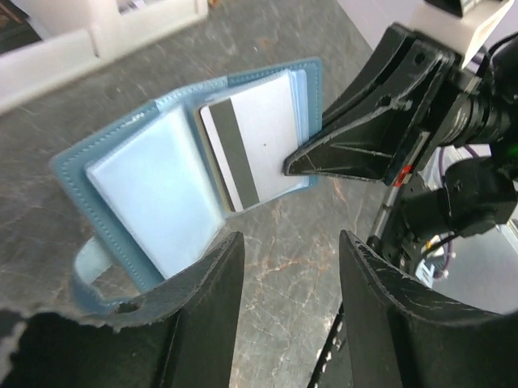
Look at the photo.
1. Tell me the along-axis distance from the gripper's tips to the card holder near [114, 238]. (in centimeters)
1.0
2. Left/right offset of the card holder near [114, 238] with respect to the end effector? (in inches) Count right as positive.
-3.3
